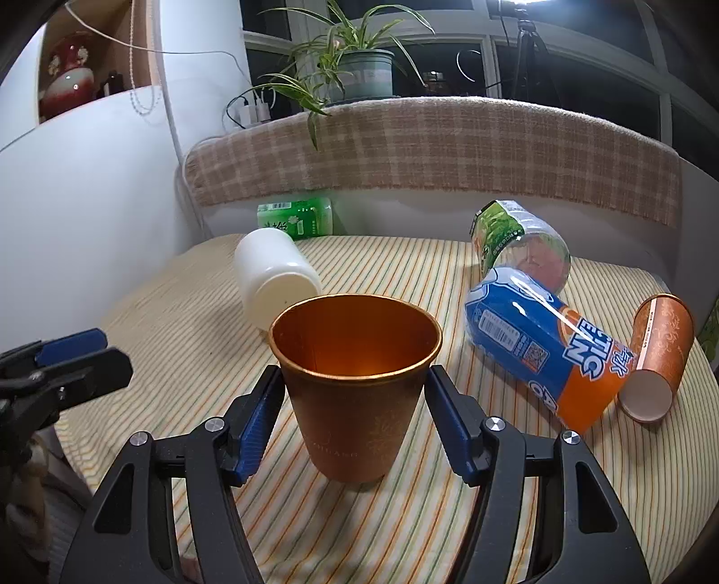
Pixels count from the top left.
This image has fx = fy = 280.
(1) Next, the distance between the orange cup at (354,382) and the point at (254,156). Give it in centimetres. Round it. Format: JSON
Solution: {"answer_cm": 47}
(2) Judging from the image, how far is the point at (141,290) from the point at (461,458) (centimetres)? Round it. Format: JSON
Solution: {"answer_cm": 50}
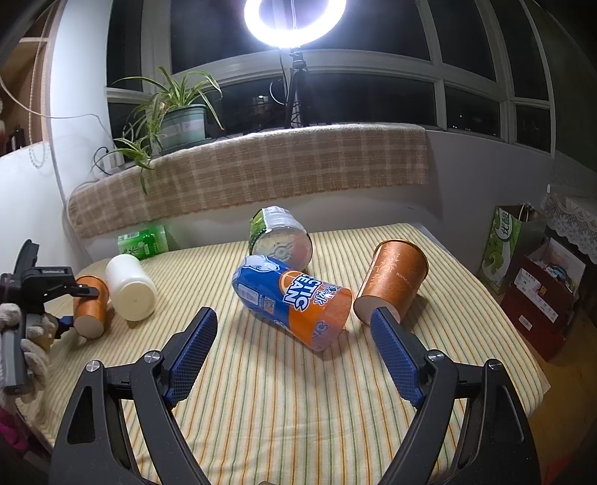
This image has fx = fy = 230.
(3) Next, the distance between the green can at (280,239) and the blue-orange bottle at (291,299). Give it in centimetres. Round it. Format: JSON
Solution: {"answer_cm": 10}
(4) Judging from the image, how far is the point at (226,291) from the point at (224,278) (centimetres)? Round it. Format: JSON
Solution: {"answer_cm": 3}
